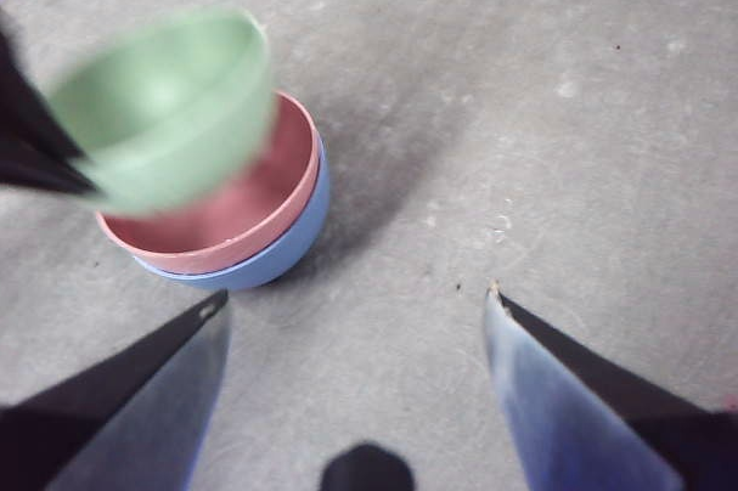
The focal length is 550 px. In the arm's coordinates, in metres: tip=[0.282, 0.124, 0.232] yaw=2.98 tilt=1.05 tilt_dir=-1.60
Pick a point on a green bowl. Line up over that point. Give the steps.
Green bowl: pixel (159, 109)
Going straight down, the gripper lands at: (441, 486)
Error right in the picture ≈ -0.164 m
Error up in the picture ≈ 0.217 m
Picture right, in the arm's axes = (cos(yaw), sin(yaw)) = (cos(2.98), sin(2.98)) = (-0.987, 0.161)
Picture up, in the arm's axes = (-sin(yaw), cos(yaw)) = (-0.161, -0.987)
Move = error right × picture right + error up × picture up = -0.164 × (-0.987, 0.161) + 0.217 × (-0.161, -0.987) = (0.127, -0.241) m
New position = tip + move = (0.282, 0.124) + (0.127, -0.241) = (0.409, -0.117) m
Distance to move = √(0.127² + (-0.241)²) = 0.272 m
Lined up before moving (within 0.02 m)? 0.272 ≥ 0.02, so no
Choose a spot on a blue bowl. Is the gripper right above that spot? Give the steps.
Blue bowl: pixel (282, 248)
Going straight down, the gripper lands at: (441, 486)
Error right in the picture ≈ -0.080 m
Error up in the picture ≈ 0.121 m
Picture right, in the arm's axes = (cos(yaw), sin(yaw)) = (cos(2.98), sin(2.98)) = (-0.987, 0.161)
Picture up, in the arm's axes = (-sin(yaw), cos(yaw)) = (-0.161, -0.987)
Move = error right × picture right + error up × picture up = -0.080 × (-0.987, 0.161) + 0.121 × (-0.161, -0.987) = (0.059, -0.132) m
New position = tip + move = (0.282, 0.124) + (0.059, -0.132) = (0.341, -0.008) m
Distance to move = √(0.059² + (-0.132)²) = 0.145 m
Lined up (within 0.02 m)? 0.145 ≥ 0.02, so no
